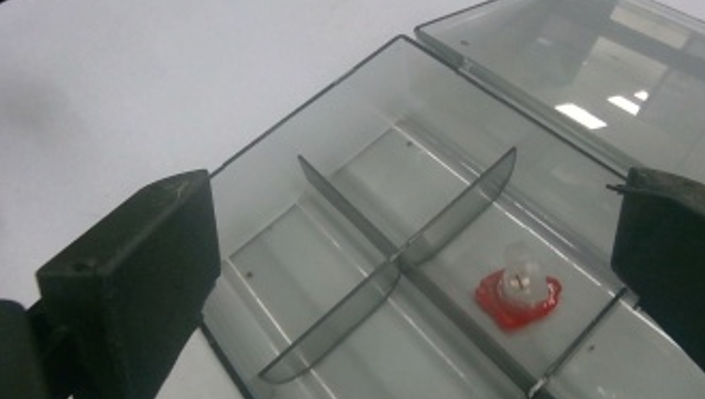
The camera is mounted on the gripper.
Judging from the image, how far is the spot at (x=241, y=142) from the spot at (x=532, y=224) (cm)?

approx 14.1 centimetres

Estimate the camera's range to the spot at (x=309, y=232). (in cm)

19.7 centimetres from the camera.

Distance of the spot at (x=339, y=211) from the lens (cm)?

19.8 centimetres or so.

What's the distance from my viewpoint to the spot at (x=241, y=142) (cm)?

Around 23.3 centimetres.

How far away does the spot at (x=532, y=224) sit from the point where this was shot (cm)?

That's 17.7 centimetres.

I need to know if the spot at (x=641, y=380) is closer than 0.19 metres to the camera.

Yes

